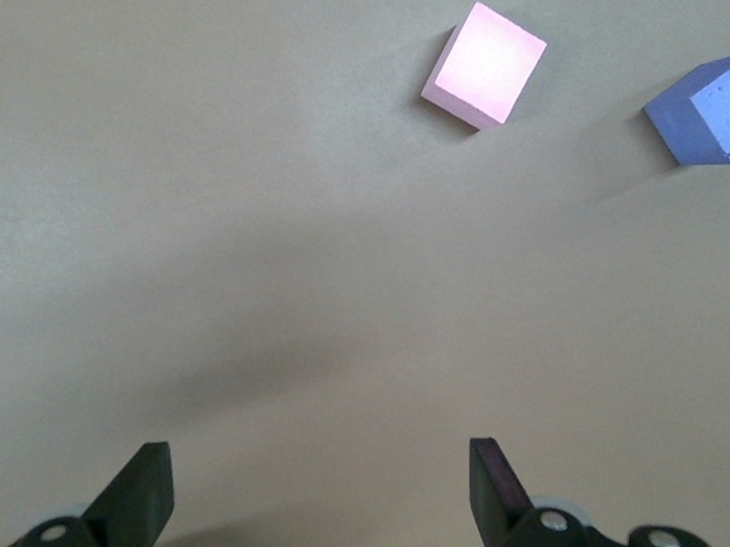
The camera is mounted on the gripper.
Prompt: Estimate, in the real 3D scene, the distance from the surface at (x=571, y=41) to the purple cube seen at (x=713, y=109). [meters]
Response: ~0.118 m

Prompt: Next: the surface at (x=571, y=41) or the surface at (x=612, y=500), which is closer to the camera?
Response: the surface at (x=571, y=41)

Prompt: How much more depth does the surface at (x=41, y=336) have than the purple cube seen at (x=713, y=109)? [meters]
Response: ~0.071 m

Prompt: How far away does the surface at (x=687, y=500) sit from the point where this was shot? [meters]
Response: ~0.506 m

